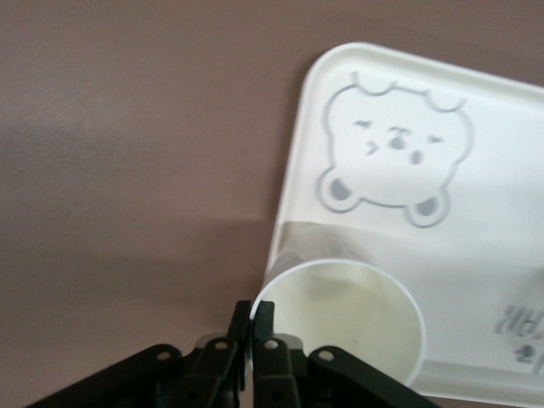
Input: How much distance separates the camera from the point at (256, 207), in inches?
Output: Somewhere near 8.5 in.
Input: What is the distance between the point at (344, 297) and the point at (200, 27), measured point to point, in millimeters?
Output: About 191 mm, straight-line.
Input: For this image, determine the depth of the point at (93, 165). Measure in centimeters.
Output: Somewhere near 20.2 cm.
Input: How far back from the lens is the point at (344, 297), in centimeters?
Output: Around 21.4 cm.
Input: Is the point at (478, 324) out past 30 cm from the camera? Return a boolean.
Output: false
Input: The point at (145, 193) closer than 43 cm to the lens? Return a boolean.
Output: true
